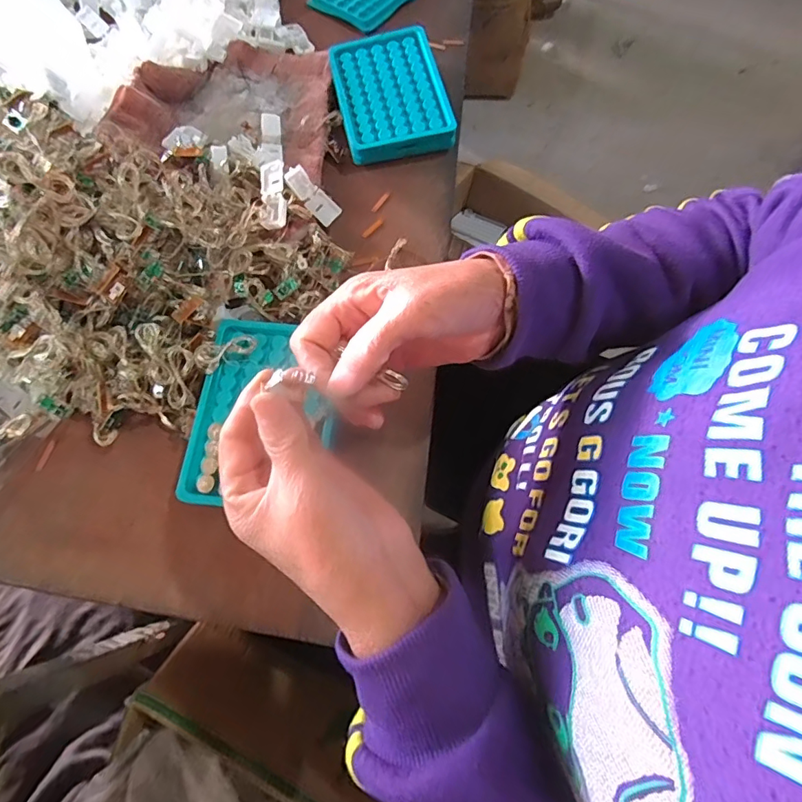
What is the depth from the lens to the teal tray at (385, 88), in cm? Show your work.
Edge pixels: (378, 33), (409, 159)
Physical size parallel to the image plane ~ 12.3 cm
Size in pixels = sqrt((409 - 378)**2 + (159 - 33)**2) = 130 px
Focal length ~ 480 px
Depth = focal length * physical size / size in pixels = 480 * 12.3 / 130 = 45.4 cm
